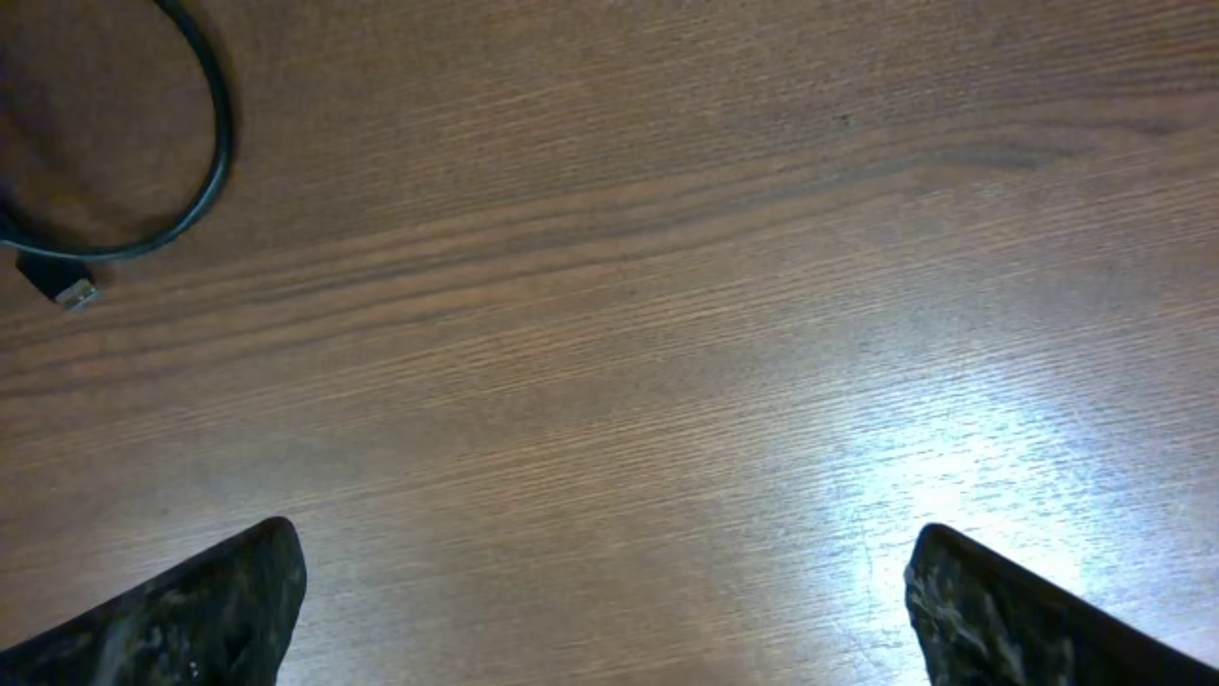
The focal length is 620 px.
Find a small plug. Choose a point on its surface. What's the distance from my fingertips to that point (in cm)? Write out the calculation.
Where the fingertips would meet: pixel (602, 567), depth ≈ 9.5 cm
Small plug: pixel (61, 277), depth ≈ 24.5 cm
Ahead = object depth - fingertip depth = 24.5 - 9.5 = 15.0 cm
Right of the fingertips ≈ -21.7 cm
Down from the fingertips ≈ -6.0 cm
Distance = √(ahead² + right² + down²) = √(15.0² + (-21.7)² + (-6.0)²) = 27.1 cm
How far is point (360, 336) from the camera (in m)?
0.25
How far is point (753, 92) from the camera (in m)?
0.24
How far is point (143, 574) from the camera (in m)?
0.27
